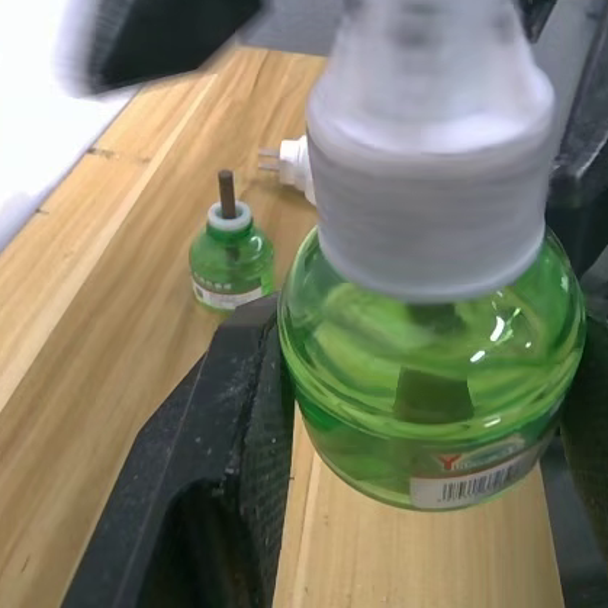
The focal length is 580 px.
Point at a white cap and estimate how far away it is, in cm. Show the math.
Location: (430, 187)
Endpoints: (308, 107), (553, 107)
Span in pixels = 553 − 308 = 245 px
True span ≈ 2.5 cm
Distance = focal length × true span / span in pixels = 580 × 2.5 / 245 = 5.9 cm
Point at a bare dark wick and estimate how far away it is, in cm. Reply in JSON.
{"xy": [227, 196], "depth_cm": 28.5}
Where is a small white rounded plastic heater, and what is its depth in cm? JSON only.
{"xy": [292, 163], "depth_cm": 39.8}
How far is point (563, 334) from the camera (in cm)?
7.2
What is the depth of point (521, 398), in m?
0.069
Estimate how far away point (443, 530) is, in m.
0.251
